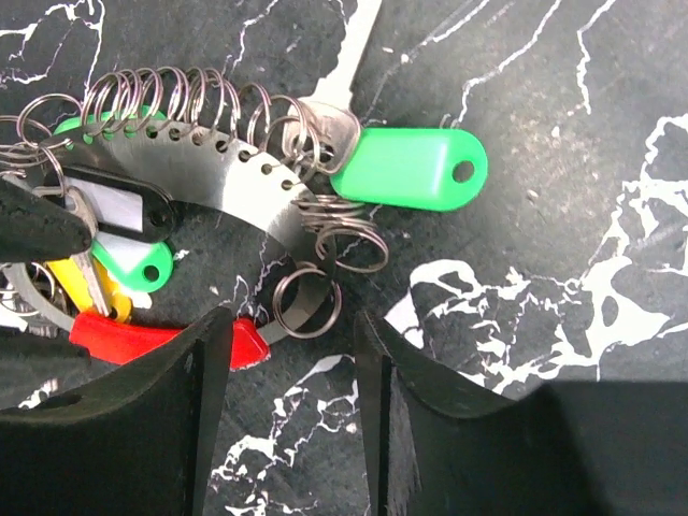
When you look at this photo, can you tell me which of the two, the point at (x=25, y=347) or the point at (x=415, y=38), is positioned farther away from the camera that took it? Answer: The point at (x=415, y=38)
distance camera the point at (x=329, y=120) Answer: 14.2 centimeters
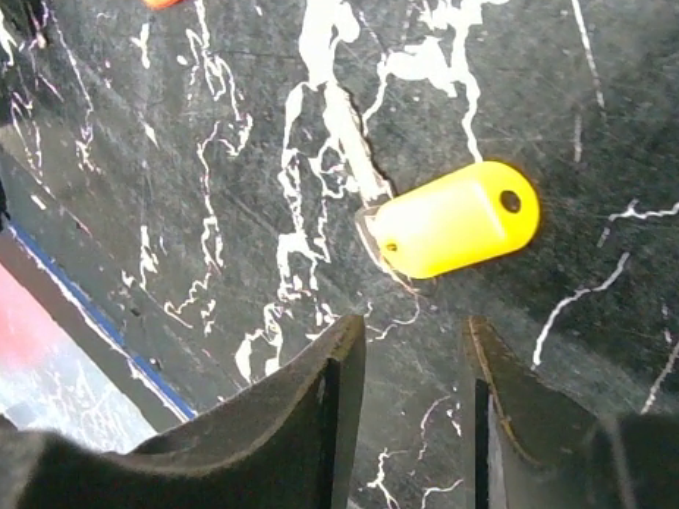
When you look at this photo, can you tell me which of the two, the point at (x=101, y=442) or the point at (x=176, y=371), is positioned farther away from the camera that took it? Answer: The point at (x=101, y=442)
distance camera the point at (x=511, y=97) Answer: 12.9 centimeters
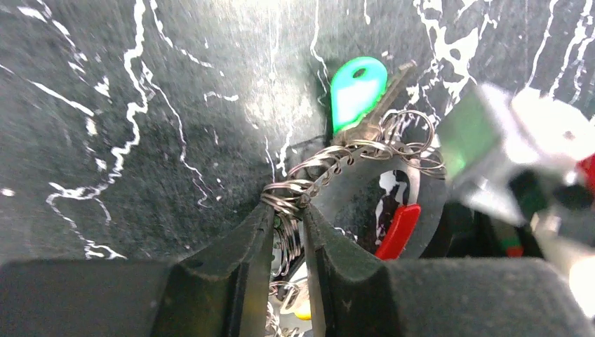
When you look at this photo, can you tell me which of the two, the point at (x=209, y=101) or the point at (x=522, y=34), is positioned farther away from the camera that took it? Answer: The point at (x=522, y=34)
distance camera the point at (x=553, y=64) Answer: 18.0 centimeters
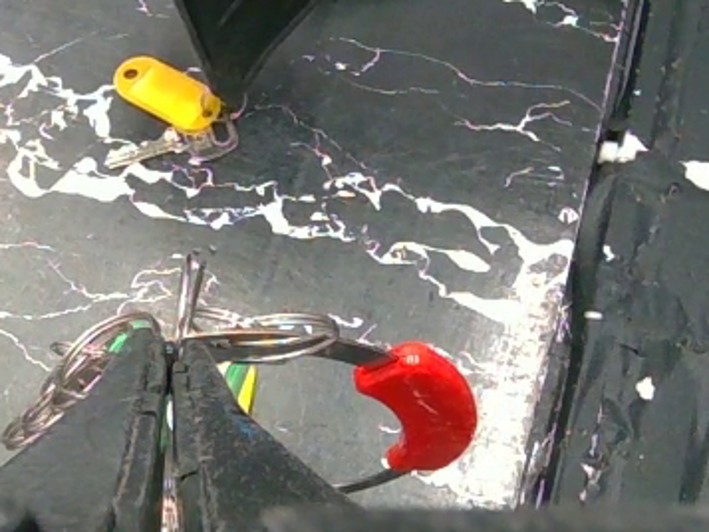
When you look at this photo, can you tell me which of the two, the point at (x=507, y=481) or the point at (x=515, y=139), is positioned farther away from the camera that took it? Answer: The point at (x=515, y=139)
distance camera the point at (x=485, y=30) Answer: 37.0 centimeters
